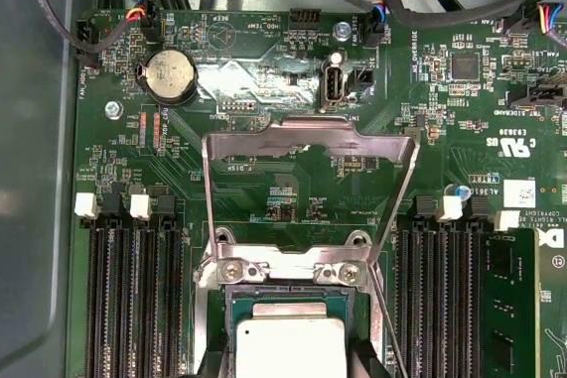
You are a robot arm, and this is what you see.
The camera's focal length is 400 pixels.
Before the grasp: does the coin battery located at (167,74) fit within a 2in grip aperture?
yes
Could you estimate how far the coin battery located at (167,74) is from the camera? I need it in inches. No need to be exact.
6
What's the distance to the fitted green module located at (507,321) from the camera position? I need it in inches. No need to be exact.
5
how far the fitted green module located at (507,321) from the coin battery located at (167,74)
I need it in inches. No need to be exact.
6
